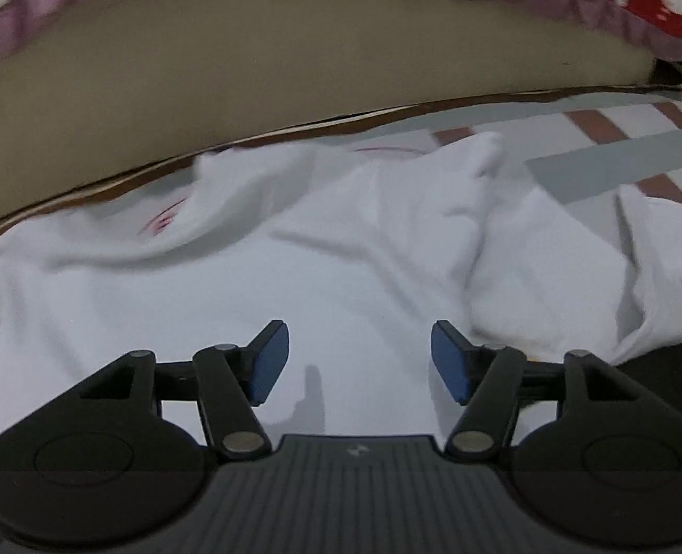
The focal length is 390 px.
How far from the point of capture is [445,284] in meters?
0.243

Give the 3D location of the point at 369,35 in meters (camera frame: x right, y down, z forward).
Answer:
(0.026, -0.226, 0.319)

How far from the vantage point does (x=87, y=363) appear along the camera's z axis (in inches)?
9.39

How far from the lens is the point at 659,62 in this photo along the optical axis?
1.470 feet

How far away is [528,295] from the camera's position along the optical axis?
0.805 feet

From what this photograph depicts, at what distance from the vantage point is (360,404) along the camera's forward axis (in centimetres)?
20.6

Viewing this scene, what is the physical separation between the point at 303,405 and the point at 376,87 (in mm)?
313

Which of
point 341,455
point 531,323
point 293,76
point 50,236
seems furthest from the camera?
point 293,76

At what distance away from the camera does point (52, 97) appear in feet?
0.903

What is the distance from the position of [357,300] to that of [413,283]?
3.6 centimetres

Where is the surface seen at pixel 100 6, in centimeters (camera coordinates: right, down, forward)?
(-20.9, -22.2, 22.6)

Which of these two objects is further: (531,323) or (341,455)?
(531,323)

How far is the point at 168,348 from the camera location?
0.239 metres

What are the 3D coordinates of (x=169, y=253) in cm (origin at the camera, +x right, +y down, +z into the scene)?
(-13.6, -1.7, 29.2)

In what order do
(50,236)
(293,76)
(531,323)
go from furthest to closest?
1. (293,76)
2. (50,236)
3. (531,323)

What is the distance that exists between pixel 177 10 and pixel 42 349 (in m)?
0.299

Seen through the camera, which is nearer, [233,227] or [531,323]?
[531,323]

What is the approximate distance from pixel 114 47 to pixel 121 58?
1.3cm

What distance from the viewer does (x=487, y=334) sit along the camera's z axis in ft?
0.762

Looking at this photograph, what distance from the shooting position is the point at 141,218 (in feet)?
1.057

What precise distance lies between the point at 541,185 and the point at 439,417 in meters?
0.236

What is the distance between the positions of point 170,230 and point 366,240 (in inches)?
6.07

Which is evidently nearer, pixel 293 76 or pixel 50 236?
pixel 50 236
